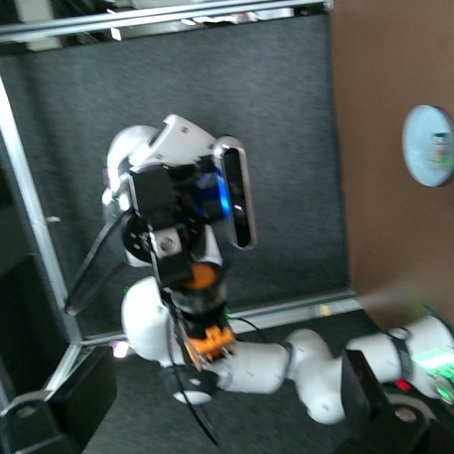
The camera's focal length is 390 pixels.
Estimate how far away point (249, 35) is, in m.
1.43
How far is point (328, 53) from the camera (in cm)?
145.9
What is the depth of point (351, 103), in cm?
132.4
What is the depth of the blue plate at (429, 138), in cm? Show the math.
Actual size ≈ 18.2 cm
Edges: (430, 105), (430, 186)
Apparent size = 186 − 105 = 81 px
Distance from the camera = focal length × actual size ÷ apparent size = 390 × 18.2 ÷ 81 = 87.6 cm
